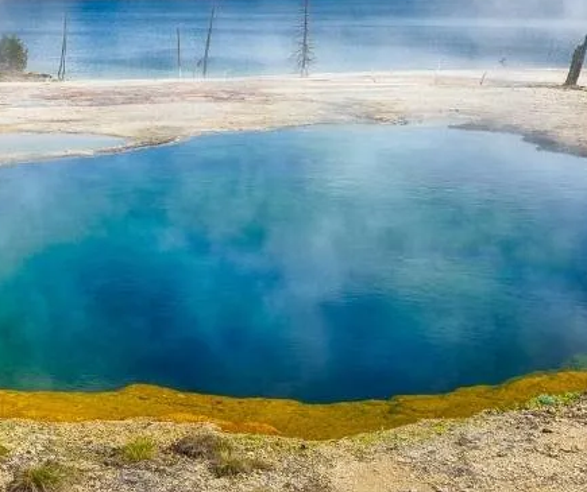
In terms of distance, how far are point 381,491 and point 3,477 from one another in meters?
3.55

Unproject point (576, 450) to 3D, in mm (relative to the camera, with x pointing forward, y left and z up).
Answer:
(10092, -2800, -2031)

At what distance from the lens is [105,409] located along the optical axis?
11.6 m

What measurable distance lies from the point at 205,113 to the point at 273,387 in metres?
26.1

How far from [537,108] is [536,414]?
29.6m

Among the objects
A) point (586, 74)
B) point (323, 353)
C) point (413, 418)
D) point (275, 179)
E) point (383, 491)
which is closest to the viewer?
point (383, 491)

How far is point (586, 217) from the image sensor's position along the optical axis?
73.2 ft

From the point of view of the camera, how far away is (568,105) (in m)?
39.2

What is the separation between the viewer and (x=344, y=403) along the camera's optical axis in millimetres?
12247

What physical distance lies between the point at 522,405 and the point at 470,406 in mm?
631

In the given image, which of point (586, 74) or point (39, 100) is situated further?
point (586, 74)

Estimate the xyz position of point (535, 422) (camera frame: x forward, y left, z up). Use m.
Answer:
(10.90, -2.60, -1.90)

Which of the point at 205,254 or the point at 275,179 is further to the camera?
the point at 275,179

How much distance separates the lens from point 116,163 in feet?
90.5

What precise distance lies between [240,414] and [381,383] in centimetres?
225

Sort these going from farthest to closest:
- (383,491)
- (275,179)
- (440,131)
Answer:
(440,131) → (275,179) → (383,491)

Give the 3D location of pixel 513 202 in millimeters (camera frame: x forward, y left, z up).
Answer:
(23679, -5261, 1083)

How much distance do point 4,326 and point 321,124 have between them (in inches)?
912

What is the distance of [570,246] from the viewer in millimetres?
19972

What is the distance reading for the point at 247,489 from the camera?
353 inches

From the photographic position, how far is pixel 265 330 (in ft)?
48.6

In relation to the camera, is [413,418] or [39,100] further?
[39,100]

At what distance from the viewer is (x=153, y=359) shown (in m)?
13.7
